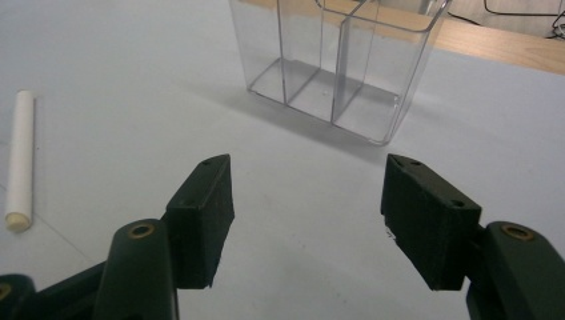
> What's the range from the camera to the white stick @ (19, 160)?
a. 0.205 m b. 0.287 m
a
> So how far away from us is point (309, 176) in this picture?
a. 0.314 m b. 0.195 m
b
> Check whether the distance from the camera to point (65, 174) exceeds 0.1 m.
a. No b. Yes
b
